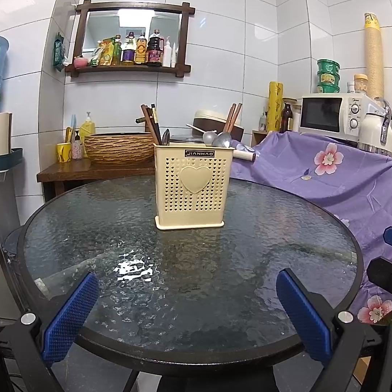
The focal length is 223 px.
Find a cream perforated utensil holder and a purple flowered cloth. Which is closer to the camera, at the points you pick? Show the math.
Cream perforated utensil holder: pixel (192, 186), depth ≈ 39.4 cm
Purple flowered cloth: pixel (369, 184), depth ≈ 61.9 cm
Comparison: 39.4 < 61.9
Answer: cream perforated utensil holder
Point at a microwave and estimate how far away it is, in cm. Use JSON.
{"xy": [333, 112], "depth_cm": 87.1}
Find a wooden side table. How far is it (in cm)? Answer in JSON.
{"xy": [94, 172], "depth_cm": 88.6}
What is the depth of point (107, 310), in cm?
21.8
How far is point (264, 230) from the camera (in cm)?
43.8
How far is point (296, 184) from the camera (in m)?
0.882
